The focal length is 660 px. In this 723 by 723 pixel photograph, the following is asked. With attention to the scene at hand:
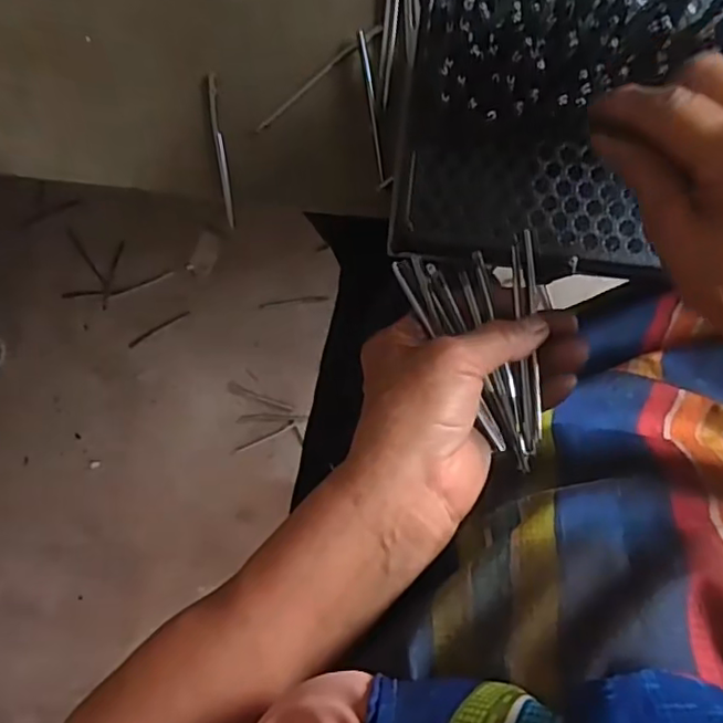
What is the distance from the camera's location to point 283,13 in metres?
0.442

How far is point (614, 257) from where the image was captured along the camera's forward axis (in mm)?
351

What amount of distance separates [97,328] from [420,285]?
0.775 m

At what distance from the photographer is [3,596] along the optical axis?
3.244ft

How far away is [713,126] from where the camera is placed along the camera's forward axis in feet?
0.784

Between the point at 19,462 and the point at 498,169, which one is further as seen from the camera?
the point at 19,462

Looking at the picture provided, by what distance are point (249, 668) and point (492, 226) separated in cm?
24.7

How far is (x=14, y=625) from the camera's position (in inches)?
38.95

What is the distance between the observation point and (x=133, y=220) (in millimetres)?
959

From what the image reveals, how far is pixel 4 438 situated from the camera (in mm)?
988

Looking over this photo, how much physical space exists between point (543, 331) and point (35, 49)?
402 mm

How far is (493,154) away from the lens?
1.144ft

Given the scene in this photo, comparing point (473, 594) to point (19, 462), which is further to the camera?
point (19, 462)

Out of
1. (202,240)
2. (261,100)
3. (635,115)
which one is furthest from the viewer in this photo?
(202,240)

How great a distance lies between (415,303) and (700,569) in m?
0.168

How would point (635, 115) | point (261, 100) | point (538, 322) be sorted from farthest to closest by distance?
1. point (261, 100)
2. point (538, 322)
3. point (635, 115)

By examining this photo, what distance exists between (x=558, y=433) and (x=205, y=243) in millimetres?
717

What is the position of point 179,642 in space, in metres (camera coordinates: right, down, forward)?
(-0.078, 0.121, 0.283)

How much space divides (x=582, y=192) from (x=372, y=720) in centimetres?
27.4

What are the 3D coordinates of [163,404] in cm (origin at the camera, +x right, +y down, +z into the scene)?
(-29.3, 6.3, 97.0)

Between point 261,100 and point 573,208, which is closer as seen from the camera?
point 573,208

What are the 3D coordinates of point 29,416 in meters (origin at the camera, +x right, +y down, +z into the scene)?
(-0.492, 0.081, 0.974)

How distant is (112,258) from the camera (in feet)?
3.197
